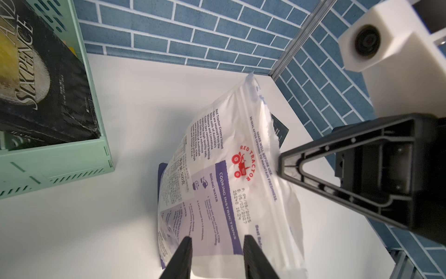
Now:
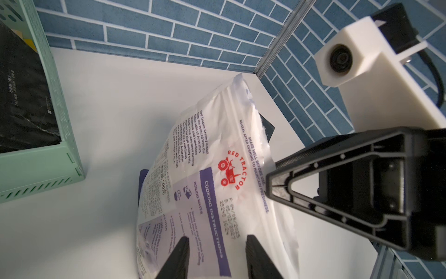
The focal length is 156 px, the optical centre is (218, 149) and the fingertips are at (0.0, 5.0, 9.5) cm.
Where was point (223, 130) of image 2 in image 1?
[237, 127]
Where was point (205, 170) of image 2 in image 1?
[220, 163]
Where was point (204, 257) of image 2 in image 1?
[220, 238]
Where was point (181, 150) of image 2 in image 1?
[198, 145]
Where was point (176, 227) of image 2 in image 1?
[195, 213]
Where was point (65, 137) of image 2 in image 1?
[103, 133]
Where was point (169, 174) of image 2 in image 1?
[187, 166]
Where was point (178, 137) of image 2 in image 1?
[195, 133]
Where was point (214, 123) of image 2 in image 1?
[229, 121]
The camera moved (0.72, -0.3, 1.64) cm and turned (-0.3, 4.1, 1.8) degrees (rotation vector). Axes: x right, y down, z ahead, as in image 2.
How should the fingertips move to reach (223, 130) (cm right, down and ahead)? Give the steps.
Same point in image 1: (237, 127)
Lens distortion: small
Corrected for the turn = (237, 127) rotated by (0.3, -4.1, -1.8) degrees = (225, 126)
Shift in y = 126 - 130 = -4 px, too small to triangulate
Estimated depth ≈ 11.4 cm
Right of the camera = (x - centre x) · depth / focal length = (223 - 218) · 11.4 / 156 = 0.4 cm
Down from the camera = (y - centre y) · depth / focal length = (130 - 149) · 11.4 / 156 = -1.4 cm
From the fingertips = (right, down, depth) - fingertips = (0.4, -1.4, 11.4) - (0.0, 5.0, 9.5) = (0.4, -6.4, 1.9) cm
Between the fingers? no
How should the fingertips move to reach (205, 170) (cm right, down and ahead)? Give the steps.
Same point in image 1: (220, 163)
Lens distortion: small
Corrected for the turn = (220, 163) rotated by (0.3, -4.1, -1.8) degrees = (209, 162)
Shift in y = 162 - 170 = -8 px, too small to triangulate
Estimated depth ≈ 11.1 cm
Right of the camera = (x - centre x) · depth / focal length = (205 - 218) · 11.1 / 156 = -0.9 cm
Down from the camera = (y - centre y) · depth / focal length = (170 - 149) · 11.1 / 156 = 1.5 cm
From the fingertips = (right, down, depth) - fingertips = (-0.9, 1.5, 11.1) - (0.0, 5.0, 9.5) = (-0.9, -3.5, 1.6) cm
Between the fingers? no
